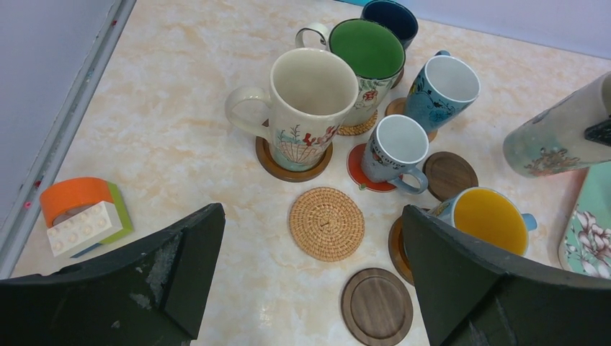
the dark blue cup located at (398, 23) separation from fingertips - 45 cm.
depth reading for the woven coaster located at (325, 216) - 41 cm.
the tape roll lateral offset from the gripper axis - 24 cm to the left.
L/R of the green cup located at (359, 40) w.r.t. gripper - Right.
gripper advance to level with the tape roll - 11 cm.
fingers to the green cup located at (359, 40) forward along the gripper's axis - 33 cm.
